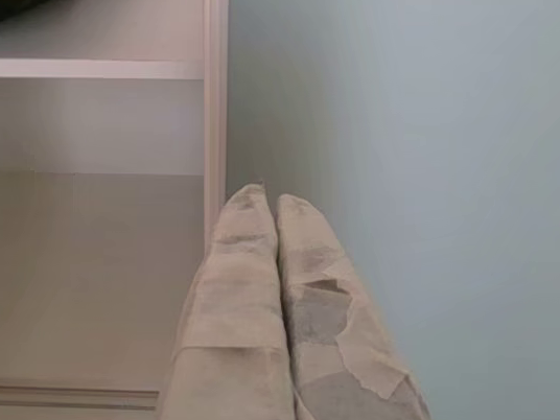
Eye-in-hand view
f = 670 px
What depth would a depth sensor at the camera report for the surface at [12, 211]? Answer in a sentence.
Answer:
The surface at [12, 211] appears at a camera distance of 42.4 inches.
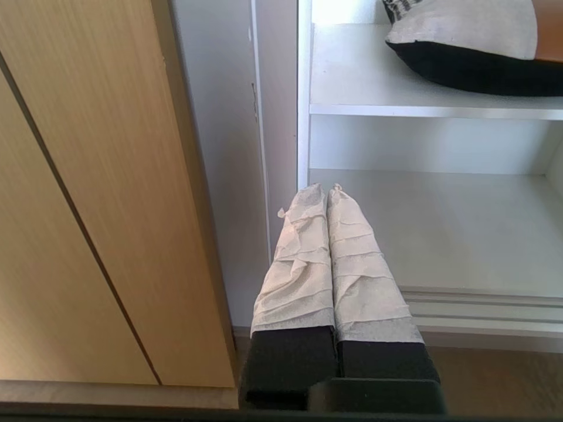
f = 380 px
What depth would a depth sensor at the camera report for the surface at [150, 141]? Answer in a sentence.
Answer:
The surface at [150, 141] appears at a camera distance of 16.8 inches.
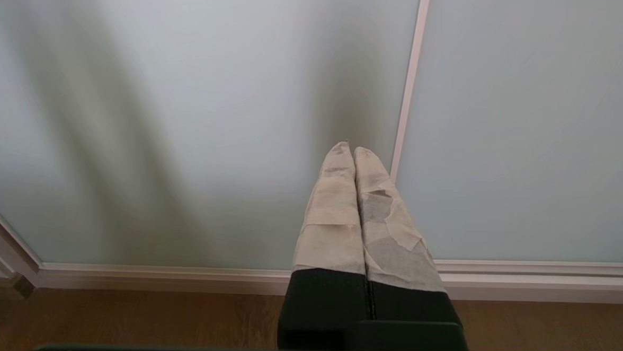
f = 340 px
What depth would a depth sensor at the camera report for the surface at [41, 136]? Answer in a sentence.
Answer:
The surface at [41, 136] appears at a camera distance of 22.8 inches.
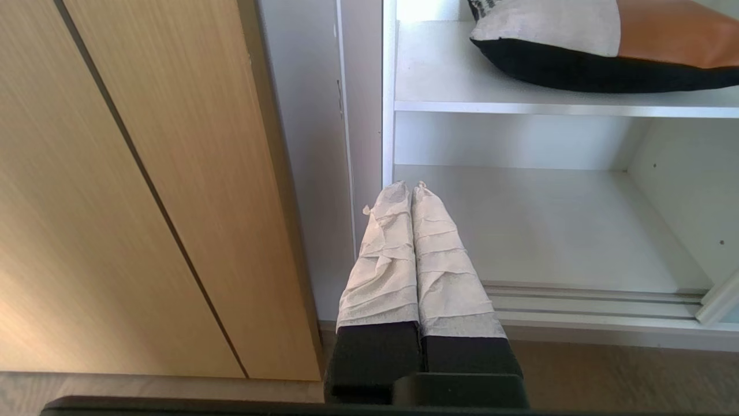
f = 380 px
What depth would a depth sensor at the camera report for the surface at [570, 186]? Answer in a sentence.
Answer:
The surface at [570, 186] appears at a camera distance of 45.1 inches.
